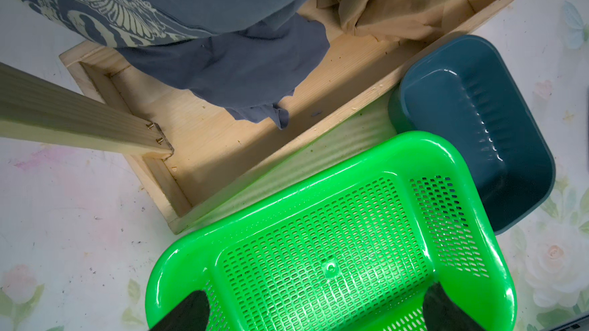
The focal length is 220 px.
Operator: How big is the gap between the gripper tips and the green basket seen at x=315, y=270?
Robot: about 25.1 cm
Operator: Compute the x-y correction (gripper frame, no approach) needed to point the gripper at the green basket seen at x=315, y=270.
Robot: right by 0.3 cm; down by 18.9 cm
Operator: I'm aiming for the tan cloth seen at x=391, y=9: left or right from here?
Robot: right
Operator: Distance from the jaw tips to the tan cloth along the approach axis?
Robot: about 26.8 cm
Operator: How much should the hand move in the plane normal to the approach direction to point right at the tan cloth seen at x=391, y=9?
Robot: right by 9.7 cm; up by 12.4 cm
